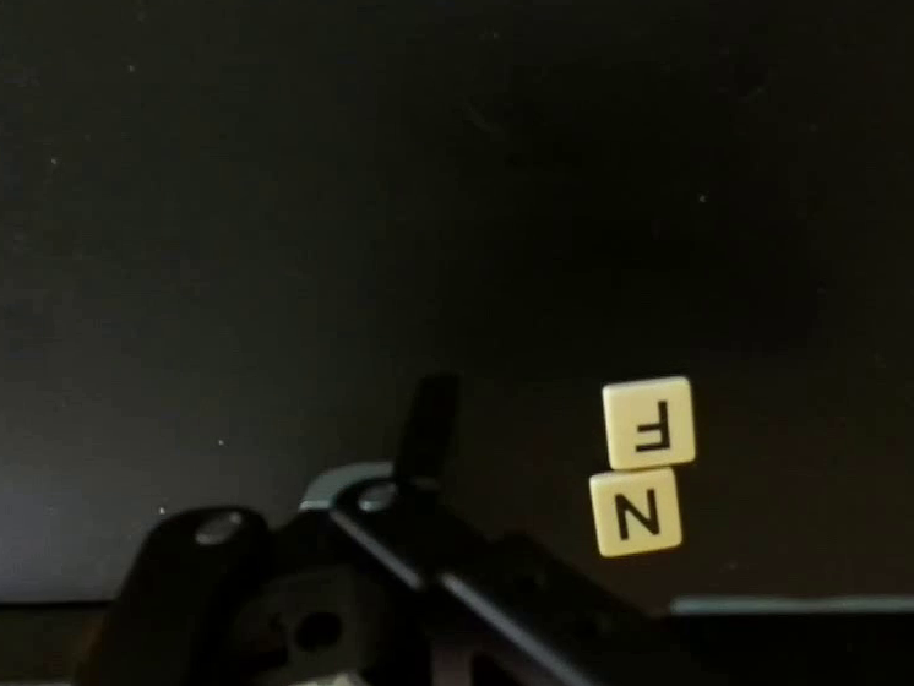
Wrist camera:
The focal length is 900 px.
1. Edge to edge, how wide is the pale small block seen at <634, 495>?
[a] 1.9 centimetres
[b] 4.1 centimetres
a
2. How far does the pale small block seen at <634, 495> lie from the point of view of this shot?
[a] 33.7 centimetres
[b] 20.3 centimetres
b
